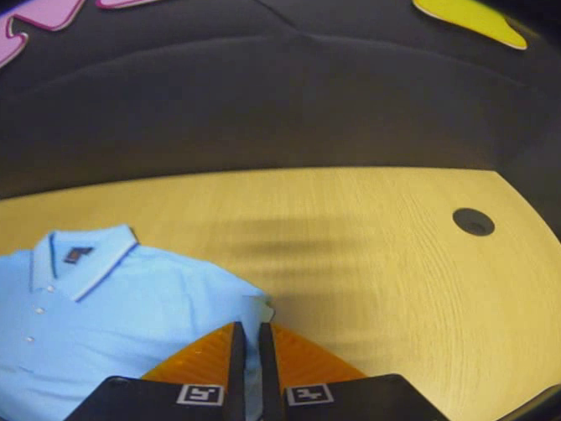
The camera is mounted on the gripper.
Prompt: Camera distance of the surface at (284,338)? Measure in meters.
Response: Depth: 0.12 meters.

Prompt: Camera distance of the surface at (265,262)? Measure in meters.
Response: Depth: 0.23 meters.

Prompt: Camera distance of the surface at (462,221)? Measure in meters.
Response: Depth: 0.26 meters.

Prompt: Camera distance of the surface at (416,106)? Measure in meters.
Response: Depth: 0.27 meters.

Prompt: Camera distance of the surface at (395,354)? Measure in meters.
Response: Depth: 0.15 meters.

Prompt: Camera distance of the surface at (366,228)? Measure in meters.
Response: Depth: 0.26 meters.

